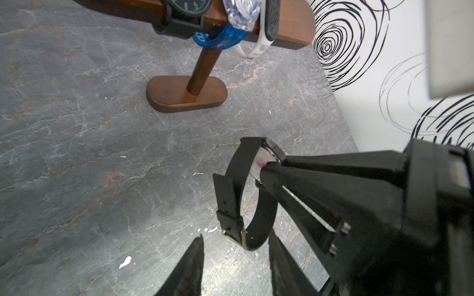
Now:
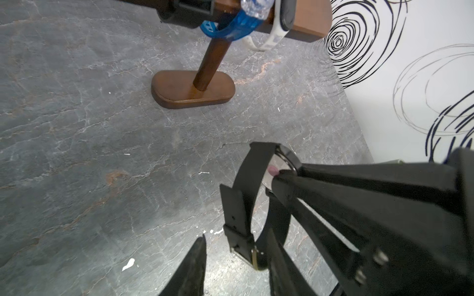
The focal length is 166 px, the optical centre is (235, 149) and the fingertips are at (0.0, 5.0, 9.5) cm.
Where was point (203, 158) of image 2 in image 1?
[197, 159]
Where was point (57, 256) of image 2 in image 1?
[55, 255]
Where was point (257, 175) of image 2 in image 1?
[246, 164]
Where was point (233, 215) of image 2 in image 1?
[224, 200]
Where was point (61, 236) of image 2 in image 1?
[59, 235]
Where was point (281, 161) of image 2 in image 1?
[268, 154]
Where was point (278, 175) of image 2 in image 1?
[265, 166]
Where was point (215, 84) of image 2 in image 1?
[208, 89]
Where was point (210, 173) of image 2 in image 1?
[204, 173]
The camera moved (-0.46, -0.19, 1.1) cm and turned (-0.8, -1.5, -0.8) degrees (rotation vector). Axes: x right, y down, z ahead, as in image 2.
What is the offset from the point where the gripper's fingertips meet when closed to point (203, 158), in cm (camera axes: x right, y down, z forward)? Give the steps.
Match in image 1: (197, 159)
Lens distortion: small
With the camera's turn undone = (197, 159) rotated by (0.8, 1.5, 0.8) degrees = (201, 156)
Shift in x = 201 - 203 = -2 px, too small to triangulate
Depth by eye ≈ 23.1 cm
Right of the camera ≈ -4.4 cm
Down from the camera ≈ 1.1 cm
From the fingertips = (right, down, depth) - fingertips = (-4.4, 1.1, 23.1) - (0.0, 5.0, 9.5) = (-4.4, -3.9, 13.6) cm
Would closing now pinch that exact spot? no
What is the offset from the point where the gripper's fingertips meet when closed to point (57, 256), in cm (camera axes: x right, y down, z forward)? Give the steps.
Match in image 1: (55, 255)
Lens distortion: small
With the camera's turn undone = (55, 255) rotated by (0.8, 1.5, 0.8) degrees = (64, 247)
Shift in y = 247 - 256 = -9 px, too small to triangulate
Depth by eye ≈ 14.0 cm
Right of the camera ≈ -15.1 cm
Down from the camera ≈ 8.5 cm
From the fingertips = (right, down, depth) - fingertips = (-15.1, 8.5, 14.0) - (0.0, 5.0, 9.5) = (-15.1, 3.5, 4.5) cm
Would closing now pinch that exact spot? no
